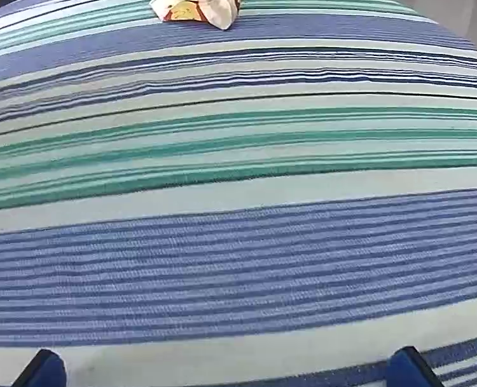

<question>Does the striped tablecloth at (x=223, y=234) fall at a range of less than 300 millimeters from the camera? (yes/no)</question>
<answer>Yes</answer>
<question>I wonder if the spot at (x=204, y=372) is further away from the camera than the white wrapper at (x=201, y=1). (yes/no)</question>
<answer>No</answer>
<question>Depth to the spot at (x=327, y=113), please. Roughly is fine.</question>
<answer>198 millimeters</answer>
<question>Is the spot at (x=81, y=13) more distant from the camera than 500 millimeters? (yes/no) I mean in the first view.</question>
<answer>No</answer>
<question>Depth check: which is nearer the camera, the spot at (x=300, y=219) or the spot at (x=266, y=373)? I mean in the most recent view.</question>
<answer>The spot at (x=266, y=373)</answer>
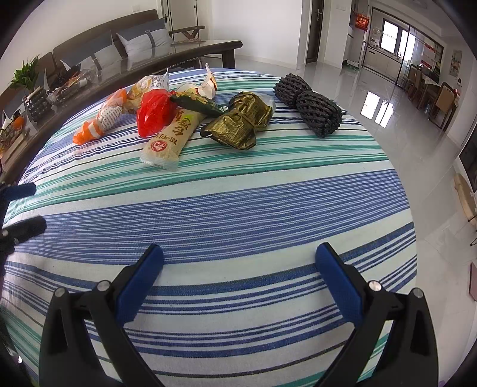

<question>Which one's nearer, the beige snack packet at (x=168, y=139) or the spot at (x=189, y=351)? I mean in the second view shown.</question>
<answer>The spot at (x=189, y=351)</answer>
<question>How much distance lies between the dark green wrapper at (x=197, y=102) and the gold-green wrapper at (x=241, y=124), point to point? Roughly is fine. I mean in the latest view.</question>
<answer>65 millimeters</answer>
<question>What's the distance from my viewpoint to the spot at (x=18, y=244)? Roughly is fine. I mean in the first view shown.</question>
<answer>142 millimeters</answer>
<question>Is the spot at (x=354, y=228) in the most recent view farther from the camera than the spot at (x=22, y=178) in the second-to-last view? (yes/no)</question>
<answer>No</answer>
